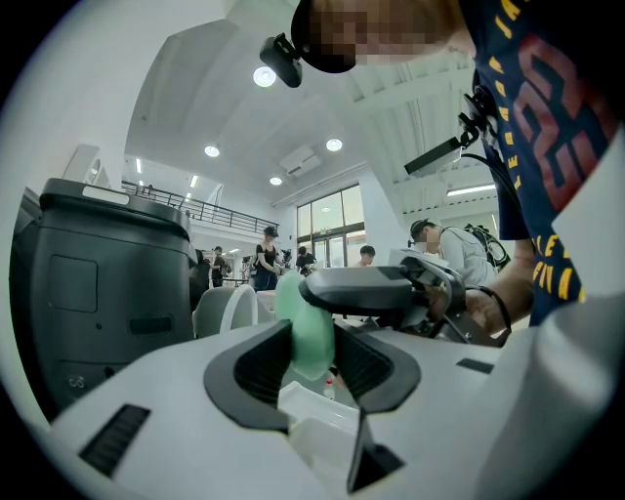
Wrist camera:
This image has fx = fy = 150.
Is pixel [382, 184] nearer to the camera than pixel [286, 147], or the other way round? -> pixel [382, 184]
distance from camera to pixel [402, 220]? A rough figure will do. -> 13 feet
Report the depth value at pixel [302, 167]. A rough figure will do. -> 17 feet
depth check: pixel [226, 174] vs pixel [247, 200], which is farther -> pixel [247, 200]
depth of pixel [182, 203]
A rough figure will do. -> 14 feet
